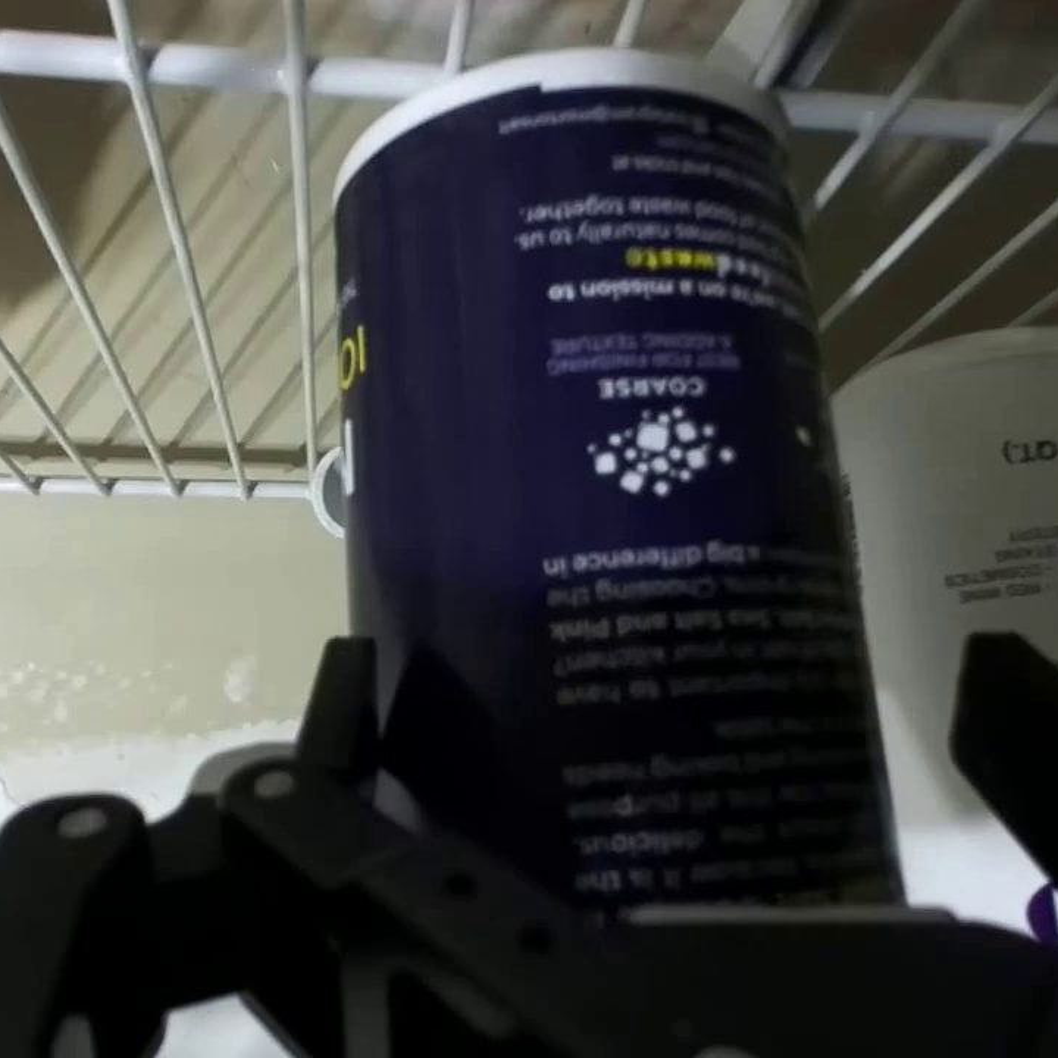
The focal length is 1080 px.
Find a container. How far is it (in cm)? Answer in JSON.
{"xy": [606, 600], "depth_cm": 13.8}
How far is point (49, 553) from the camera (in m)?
0.425
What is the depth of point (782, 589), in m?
0.143
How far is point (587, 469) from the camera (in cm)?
14.2
